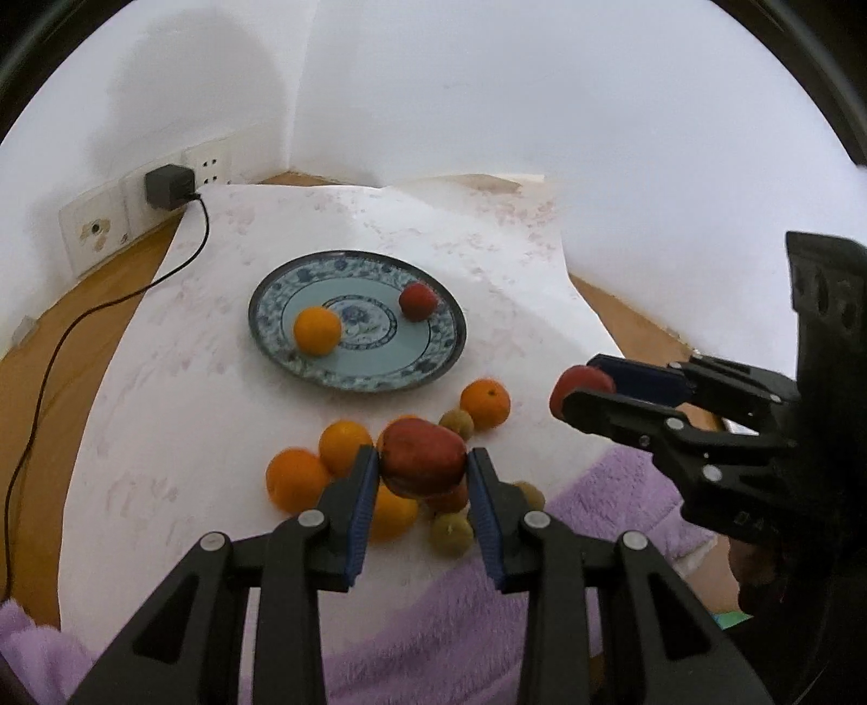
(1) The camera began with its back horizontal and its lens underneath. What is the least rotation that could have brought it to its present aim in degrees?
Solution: 47
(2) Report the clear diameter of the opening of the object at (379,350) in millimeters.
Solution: 163
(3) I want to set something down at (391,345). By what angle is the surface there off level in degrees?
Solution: 2
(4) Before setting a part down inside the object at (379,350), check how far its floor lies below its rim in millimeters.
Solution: 14
